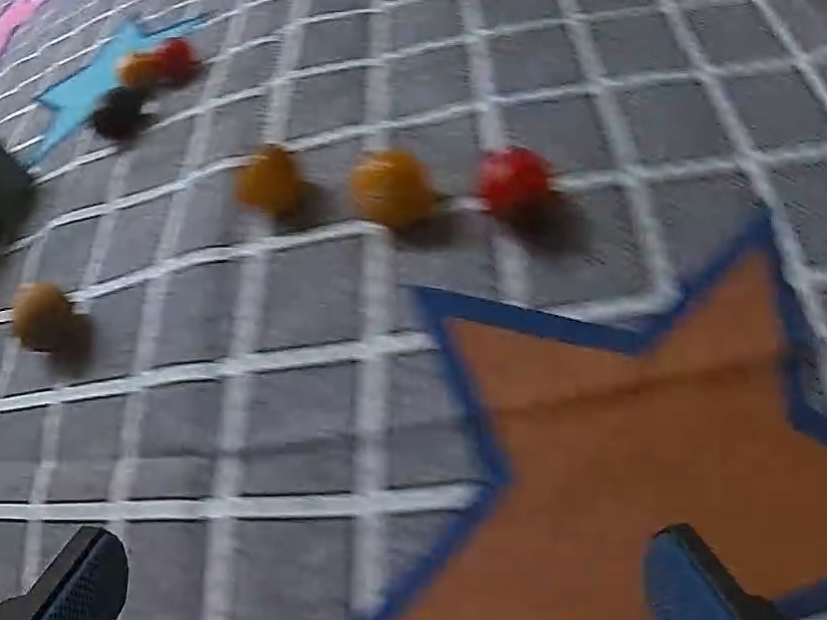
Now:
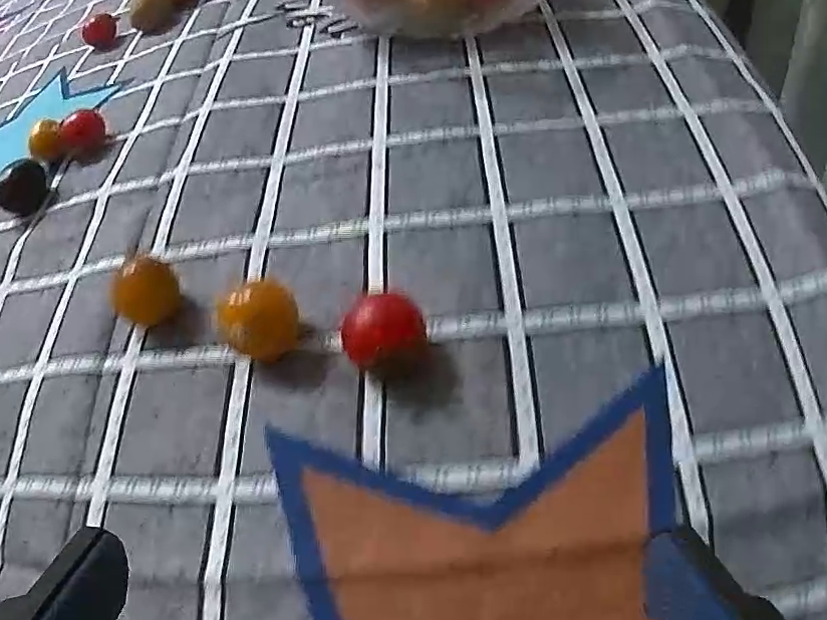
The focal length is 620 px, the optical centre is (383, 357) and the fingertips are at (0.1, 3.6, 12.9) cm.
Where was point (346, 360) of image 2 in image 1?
[477, 219]
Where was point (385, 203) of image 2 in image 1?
[489, 85]
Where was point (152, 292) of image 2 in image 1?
[278, 177]
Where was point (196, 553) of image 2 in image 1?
[346, 413]
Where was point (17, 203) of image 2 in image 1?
[115, 127]
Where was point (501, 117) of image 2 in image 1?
[585, 8]
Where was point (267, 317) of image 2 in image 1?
[403, 180]
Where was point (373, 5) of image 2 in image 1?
out of view
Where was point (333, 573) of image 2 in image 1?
[491, 412]
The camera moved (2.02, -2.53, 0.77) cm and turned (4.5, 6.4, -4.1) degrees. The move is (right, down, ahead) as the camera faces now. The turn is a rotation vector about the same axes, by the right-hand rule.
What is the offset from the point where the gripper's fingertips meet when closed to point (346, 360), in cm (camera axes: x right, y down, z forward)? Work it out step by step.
Same point in image 1: (477, 219)
Lens distortion: small
Without the rotation = (477, 219) rotated by (-4.5, -6.4, 4.1) degrees = (414, 275)
Parallax in y = 275 - 360 = -85 px
Pixels from centre = 275 - 357 = -82 px
Depth = (focal length × move down - pixels from centre × move ahead) / parallax = (620 × (-2.53) - (-82) × 0.77) / (-85) = (-1568.6 - (-63.14)) / (-85) = -1505.46 / (-85) = 17.7 cm
Right of the camera = (x - centre x) × depth / focal length = (346 - 383) × 17.7 / 620 = -1.1 cm
Down from the camera = (y - centre y) × depth / focal length = (360 - 357) × 17.7 / 620 = 0.1 cm
Offset = (right, down, depth) - fingertips = (-1.1, 0.1, 17.7) - (0.1, 3.6, 12.9) = (-1.2, -3.5, 4.8) cm
Would the fingertips close on that exact spot? no
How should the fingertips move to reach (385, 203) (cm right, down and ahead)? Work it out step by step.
Same point in image 1: (489, 85)
Lens distortion: too large to triangulate
Depth ≈ 20.1 cm
Right of the camera = (x - centre x) × depth / focal length = (385 - 383) × 20.1 / 620 = 0.1 cm
Down from the camera = (y - centre y) × depth / focal length = (203 - 357) × 20.1 / 620 = -5.0 cm
Offset = (right, down, depth) - fingertips = (0.1, -5.0, 20.1) - (0.1, 3.6, 12.9) = (0.0, -8.6, 7.2) cm
Would the fingertips close on that exact spot? no
